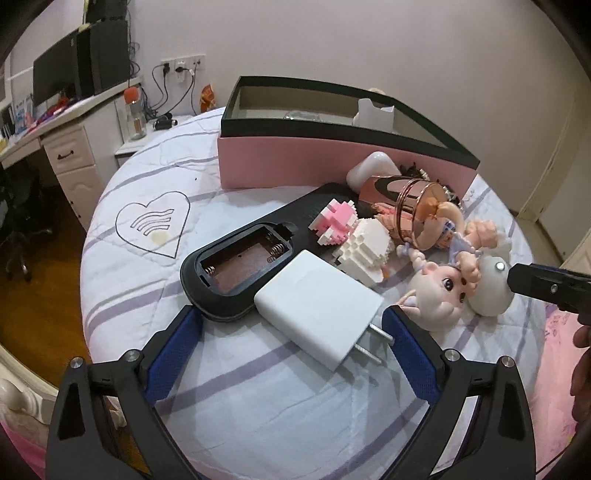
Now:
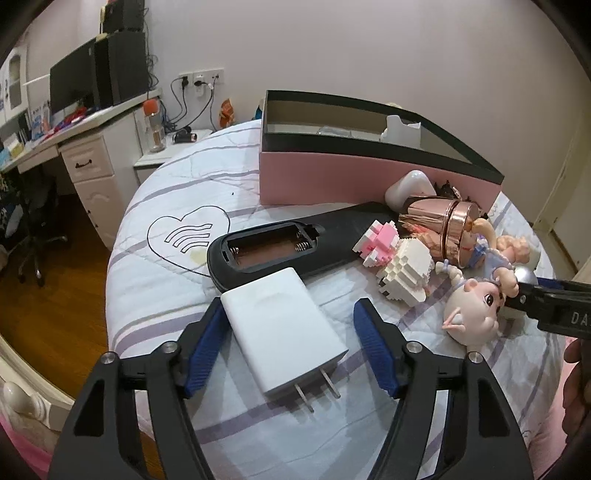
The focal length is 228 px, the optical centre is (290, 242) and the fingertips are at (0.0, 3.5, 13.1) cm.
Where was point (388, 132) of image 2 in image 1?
[359, 116]
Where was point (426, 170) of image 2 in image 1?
[390, 151]
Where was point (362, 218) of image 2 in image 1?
[323, 199]
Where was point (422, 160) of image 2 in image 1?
[387, 142]
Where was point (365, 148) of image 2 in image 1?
[328, 131]
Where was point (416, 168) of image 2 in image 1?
[379, 149]
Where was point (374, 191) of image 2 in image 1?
[336, 173]
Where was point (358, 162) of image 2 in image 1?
[319, 144]
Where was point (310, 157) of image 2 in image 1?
[270, 141]
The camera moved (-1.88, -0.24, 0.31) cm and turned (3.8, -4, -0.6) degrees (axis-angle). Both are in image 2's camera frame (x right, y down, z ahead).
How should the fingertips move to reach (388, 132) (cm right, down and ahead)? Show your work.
In image 1: (359, 116)
Lens distortion: too large to triangulate
Depth by eye ≈ 25.9 cm
Right of the camera ≈ 13.1 cm
Down from the camera ≈ -14.7 cm
Offset = (right, down, depth) − fingertips = (13.1, -14.7, 25.9) − (0.0, 3.5, 13.1) = (13.1, -18.2, 12.8) cm
Is that point where the fingertips would close? no
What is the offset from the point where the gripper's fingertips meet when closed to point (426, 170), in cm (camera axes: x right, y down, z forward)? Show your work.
In image 1: (390, 151)
Lens distortion: too large to triangulate
Depth by eye ≈ 16.5 cm
Right of the camera ≈ 11.9 cm
Down from the camera ≈ -6.3 cm
Offset = (right, down, depth) − fingertips = (11.9, -6.3, 16.5) − (0.0, 3.5, 13.1) = (11.9, -9.8, 3.4) cm
Is that point where the fingertips would close? no
